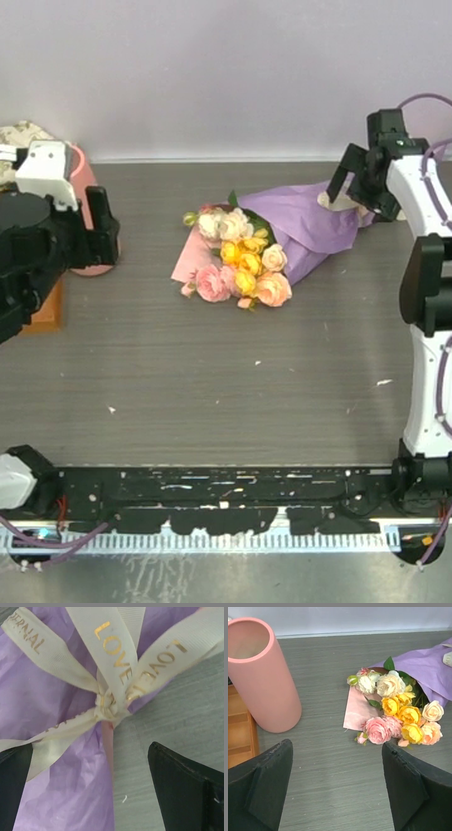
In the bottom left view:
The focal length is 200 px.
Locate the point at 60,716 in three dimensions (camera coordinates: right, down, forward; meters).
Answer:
(-0.037, -0.002, 0.141)

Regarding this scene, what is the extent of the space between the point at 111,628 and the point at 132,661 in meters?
0.02

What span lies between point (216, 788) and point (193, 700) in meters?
0.13

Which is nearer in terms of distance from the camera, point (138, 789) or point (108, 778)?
point (108, 778)

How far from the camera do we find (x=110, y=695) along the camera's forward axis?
123mm

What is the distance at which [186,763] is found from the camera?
4.09 inches

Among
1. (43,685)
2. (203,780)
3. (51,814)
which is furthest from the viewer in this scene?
(51,814)

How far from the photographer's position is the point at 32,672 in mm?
133

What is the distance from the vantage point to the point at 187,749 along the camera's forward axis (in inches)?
8.12

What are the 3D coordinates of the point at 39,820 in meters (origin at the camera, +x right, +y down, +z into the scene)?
(-0.065, 0.091, 0.172)

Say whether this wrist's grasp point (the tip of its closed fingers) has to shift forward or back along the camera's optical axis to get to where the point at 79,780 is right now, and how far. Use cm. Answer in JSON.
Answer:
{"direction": "forward", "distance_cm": 2.4}

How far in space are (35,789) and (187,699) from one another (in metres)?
0.15

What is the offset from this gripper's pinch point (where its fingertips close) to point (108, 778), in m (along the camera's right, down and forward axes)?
(0.014, 0.033, 0.030)

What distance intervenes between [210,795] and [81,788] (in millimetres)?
120

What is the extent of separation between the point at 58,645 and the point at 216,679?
135 mm

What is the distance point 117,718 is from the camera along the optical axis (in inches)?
5.29

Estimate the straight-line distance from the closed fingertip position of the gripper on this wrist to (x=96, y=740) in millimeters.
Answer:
20

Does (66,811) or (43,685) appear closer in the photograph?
(43,685)

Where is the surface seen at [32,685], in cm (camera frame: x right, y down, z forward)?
(-5.4, -2.3, 13.3)

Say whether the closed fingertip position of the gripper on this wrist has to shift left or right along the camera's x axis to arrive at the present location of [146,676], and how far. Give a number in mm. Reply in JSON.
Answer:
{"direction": "right", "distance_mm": 38}

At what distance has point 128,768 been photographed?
0.22 m

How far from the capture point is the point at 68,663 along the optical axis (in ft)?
0.39

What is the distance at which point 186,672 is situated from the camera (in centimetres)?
18.0

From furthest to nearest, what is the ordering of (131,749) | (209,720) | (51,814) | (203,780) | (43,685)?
(131,749), (209,720), (51,814), (43,685), (203,780)

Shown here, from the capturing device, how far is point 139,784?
0.23 m

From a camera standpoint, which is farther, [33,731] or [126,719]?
[126,719]

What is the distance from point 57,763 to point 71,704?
0.171 ft
